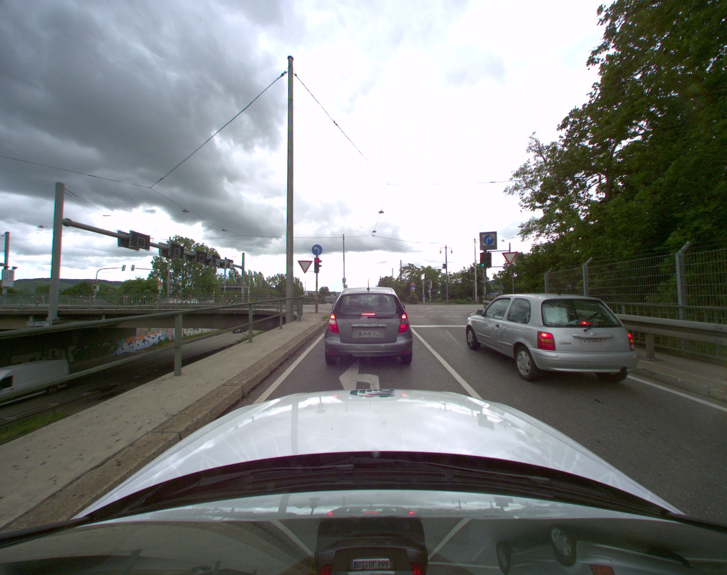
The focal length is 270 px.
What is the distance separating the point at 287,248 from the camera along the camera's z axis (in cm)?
1177

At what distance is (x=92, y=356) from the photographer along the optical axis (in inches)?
1307

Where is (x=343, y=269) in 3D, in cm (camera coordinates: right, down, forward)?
(-424, -283, 4649)

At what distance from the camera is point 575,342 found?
374cm

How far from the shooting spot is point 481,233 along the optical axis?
15426mm

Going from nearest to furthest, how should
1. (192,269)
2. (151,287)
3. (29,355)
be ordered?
1. (29,355)
2. (151,287)
3. (192,269)

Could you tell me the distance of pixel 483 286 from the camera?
49.2 meters

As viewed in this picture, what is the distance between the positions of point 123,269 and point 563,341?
2351 inches

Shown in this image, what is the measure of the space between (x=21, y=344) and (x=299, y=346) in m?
37.6

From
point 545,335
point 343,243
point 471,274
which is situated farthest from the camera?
point 471,274

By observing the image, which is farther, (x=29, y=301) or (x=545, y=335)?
(x=29, y=301)

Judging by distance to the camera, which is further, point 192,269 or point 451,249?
point 192,269

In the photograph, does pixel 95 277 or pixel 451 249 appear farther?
pixel 95 277

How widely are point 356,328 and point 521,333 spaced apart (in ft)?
9.40

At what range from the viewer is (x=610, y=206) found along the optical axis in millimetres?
9571

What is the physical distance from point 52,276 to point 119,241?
18.6ft

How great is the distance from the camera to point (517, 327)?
474 centimetres

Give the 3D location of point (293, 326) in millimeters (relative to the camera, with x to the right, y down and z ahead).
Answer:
(-2673, 1435, 9693)

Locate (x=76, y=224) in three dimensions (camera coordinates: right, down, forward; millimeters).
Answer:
(-19065, -3944, 17741)

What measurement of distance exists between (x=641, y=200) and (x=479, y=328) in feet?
25.5

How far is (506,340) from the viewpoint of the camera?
16.4ft

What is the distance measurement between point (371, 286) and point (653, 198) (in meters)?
9.36

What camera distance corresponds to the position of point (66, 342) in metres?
30.3
